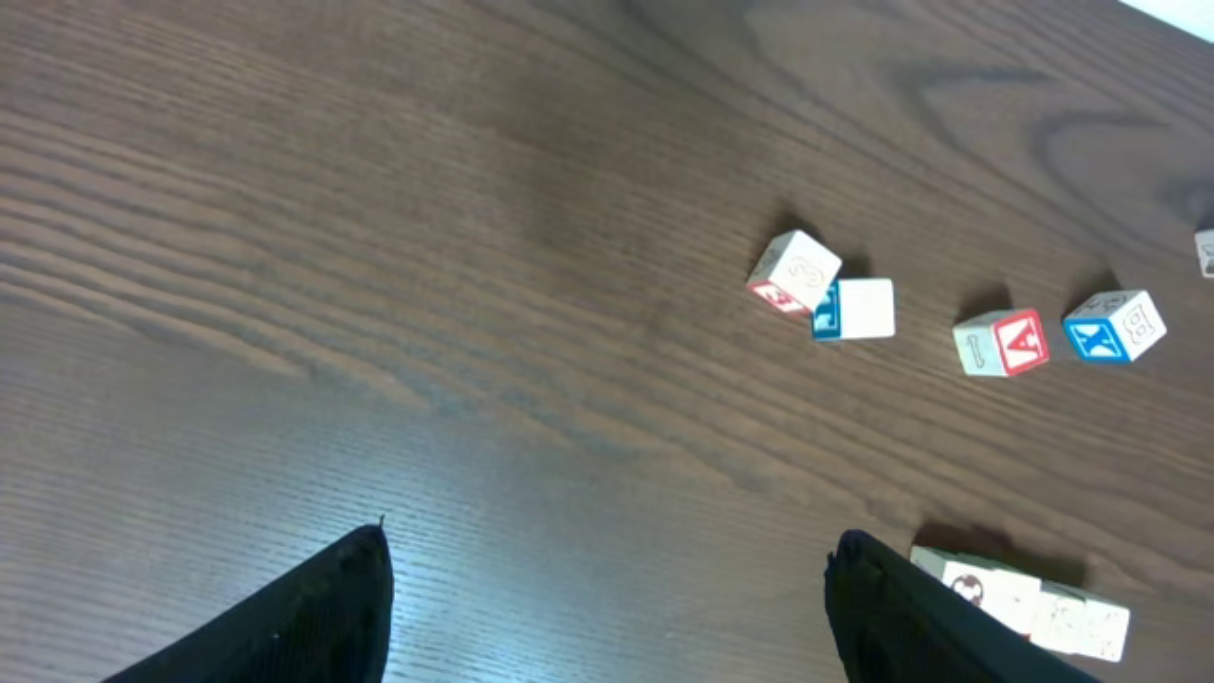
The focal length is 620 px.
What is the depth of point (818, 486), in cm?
33.9
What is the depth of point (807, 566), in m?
0.337
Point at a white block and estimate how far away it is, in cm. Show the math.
Pixel: (799, 266)
Endpoints: (774, 303), (815, 242)
Size in pixels = √((815 − 774)² + (303 − 242)²) = 73 px
Physical size ≈ 3.7 cm
Depth = focal length × physical size ÷ size in pixels = 620 × 3.7 ÷ 73 = 31.4 cm
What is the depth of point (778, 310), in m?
0.337
